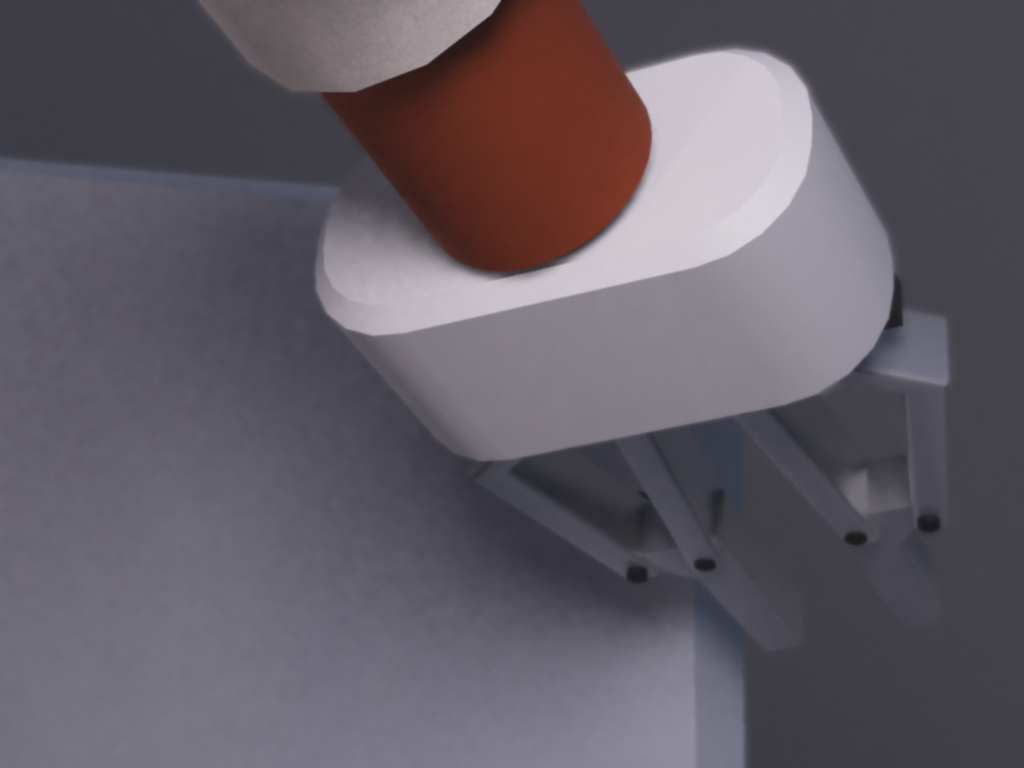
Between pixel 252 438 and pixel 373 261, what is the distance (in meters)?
0.211

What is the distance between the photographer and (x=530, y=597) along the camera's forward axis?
579 mm

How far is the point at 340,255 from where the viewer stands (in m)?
0.428

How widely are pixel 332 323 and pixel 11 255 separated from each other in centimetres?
11.9

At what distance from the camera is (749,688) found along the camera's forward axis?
2.909 m

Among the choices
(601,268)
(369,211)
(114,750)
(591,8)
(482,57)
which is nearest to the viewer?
(482,57)

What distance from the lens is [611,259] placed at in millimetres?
400

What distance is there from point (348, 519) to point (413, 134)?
0.247 metres

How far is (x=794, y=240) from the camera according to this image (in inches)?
15.69

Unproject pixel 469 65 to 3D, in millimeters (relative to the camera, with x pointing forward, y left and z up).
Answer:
(367, 6, 48)

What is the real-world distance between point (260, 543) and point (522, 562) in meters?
0.087

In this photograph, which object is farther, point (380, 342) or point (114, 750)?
point (114, 750)

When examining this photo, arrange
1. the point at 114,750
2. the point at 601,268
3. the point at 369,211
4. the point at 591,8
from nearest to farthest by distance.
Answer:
the point at 601,268 → the point at 369,211 → the point at 114,750 → the point at 591,8

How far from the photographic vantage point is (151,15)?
3342mm

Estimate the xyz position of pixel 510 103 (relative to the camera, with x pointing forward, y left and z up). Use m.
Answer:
(0.375, 0.000, 0.043)

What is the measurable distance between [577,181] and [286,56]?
5.6 cm

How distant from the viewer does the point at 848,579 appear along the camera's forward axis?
9.151 feet

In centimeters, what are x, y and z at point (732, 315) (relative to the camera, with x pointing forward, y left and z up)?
(40.6, -3.6, 1.1)

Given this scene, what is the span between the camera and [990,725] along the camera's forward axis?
2.706 metres

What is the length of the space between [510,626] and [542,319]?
18.8 centimetres

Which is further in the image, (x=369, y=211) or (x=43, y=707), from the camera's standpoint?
(x=43, y=707)

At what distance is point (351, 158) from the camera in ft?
10.353

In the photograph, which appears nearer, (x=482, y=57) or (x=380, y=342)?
(x=482, y=57)
